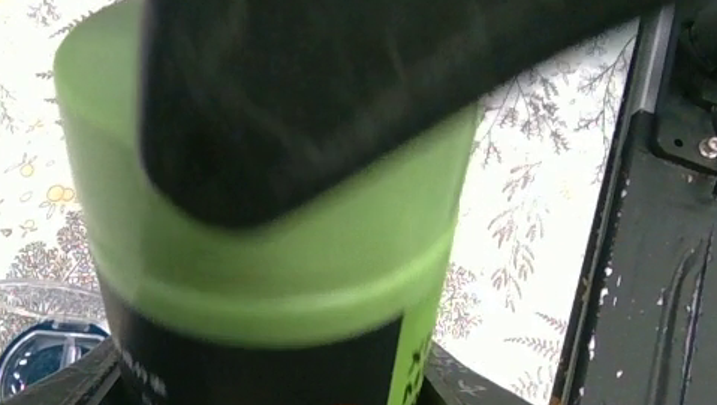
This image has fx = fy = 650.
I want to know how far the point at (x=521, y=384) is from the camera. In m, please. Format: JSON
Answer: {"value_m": 0.391}
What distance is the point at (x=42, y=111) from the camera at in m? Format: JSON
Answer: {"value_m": 0.395}
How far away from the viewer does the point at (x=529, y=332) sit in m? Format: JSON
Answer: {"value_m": 0.404}
